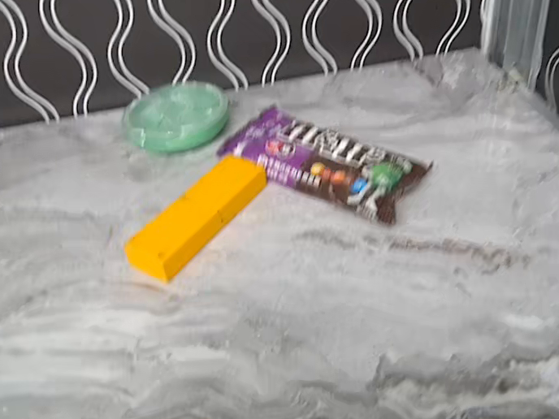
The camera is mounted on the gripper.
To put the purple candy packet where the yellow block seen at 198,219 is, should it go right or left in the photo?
Left.
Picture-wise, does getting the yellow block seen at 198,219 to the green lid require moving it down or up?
Up.
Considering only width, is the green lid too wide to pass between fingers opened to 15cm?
No.
